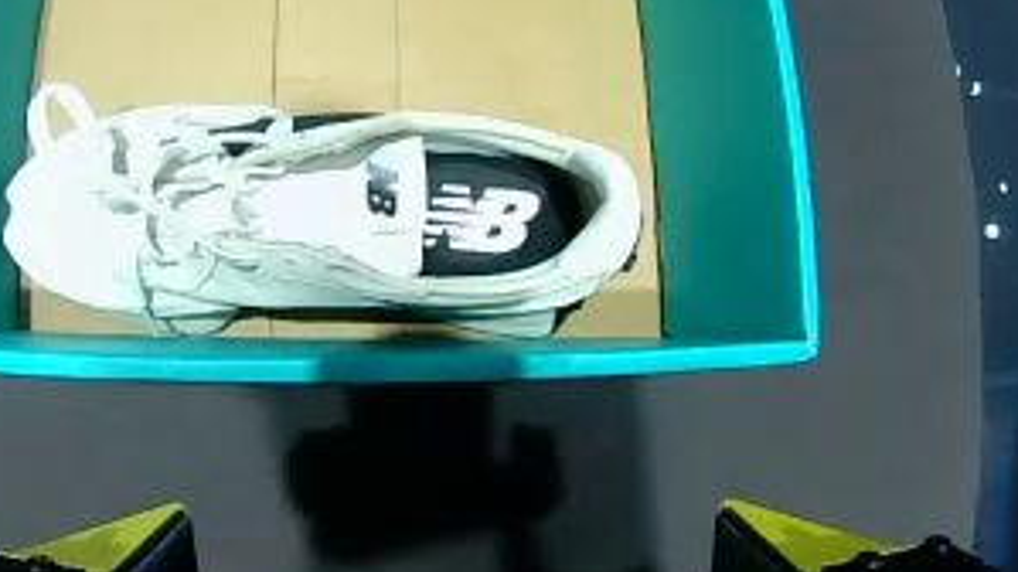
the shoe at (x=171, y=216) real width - 7.4 cm
